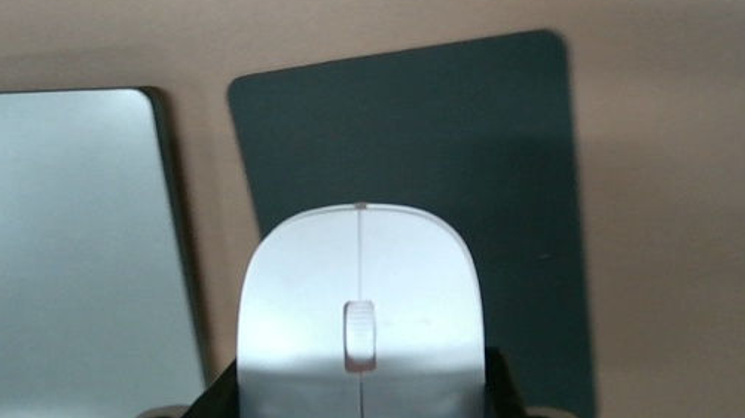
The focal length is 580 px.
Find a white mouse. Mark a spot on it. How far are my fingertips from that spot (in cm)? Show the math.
Where the fingertips would meet: at (370, 392), depth ≈ 16.4 cm
White mouse: at (360, 354), depth ≈ 12.9 cm
Forward = object depth - fingertip depth = 12.9 - 16.4 = -3.5 cm
Right of the fingertips ≈ 0.0 cm
Down from the fingertips ≈ -2.2 cm
Total distance = sqrt(forward^2 + right^2 + down^2) = sqrt((-3.5)^2 + 0.0^2 + (-2.2)^2) = 4.1 cm
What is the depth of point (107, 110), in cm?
28.2
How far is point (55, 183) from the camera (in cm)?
29.9
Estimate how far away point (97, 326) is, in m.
0.321
